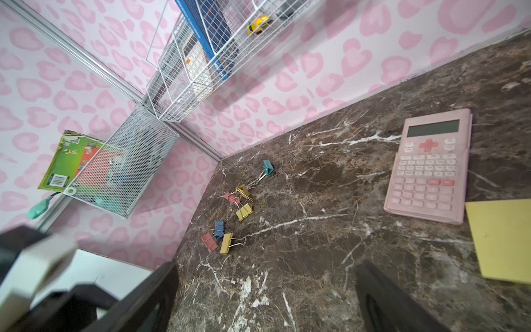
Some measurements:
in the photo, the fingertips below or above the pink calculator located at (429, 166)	Below.
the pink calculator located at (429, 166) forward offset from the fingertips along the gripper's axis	17 cm.
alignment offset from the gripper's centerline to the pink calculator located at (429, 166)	23 cm to the right and 3 cm down.
